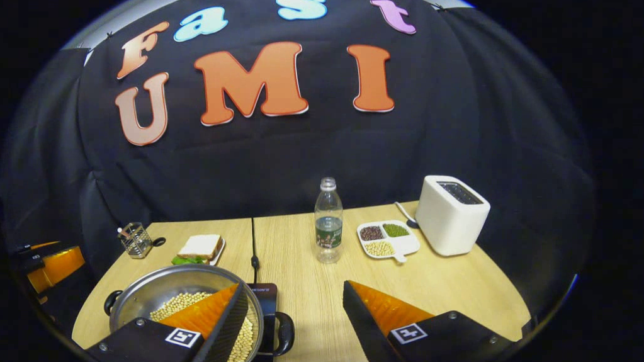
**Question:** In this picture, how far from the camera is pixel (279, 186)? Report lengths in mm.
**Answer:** 713 mm

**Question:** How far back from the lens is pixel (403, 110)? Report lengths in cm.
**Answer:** 68.7 cm

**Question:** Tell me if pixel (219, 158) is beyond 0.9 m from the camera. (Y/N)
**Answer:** N

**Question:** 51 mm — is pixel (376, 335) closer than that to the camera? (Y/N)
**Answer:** N

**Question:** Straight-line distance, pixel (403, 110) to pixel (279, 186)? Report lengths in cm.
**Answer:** 57.1 cm

